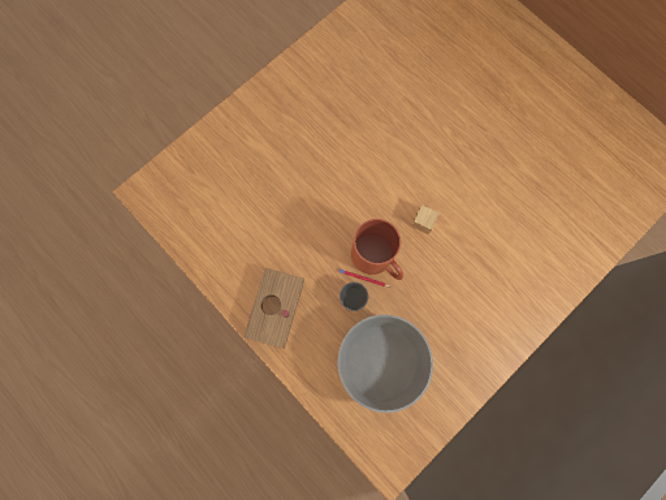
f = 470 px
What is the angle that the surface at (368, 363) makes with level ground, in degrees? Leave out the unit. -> 0
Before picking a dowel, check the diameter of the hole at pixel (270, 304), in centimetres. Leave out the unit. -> 4.0
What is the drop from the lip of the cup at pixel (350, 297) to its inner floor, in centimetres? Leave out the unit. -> 3.5
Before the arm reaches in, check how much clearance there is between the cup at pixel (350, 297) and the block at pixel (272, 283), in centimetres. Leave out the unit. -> 7.6
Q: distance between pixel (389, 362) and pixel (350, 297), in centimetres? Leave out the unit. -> 14.7
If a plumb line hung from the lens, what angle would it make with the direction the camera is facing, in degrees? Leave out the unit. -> 12
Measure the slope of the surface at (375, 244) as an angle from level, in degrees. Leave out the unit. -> 1
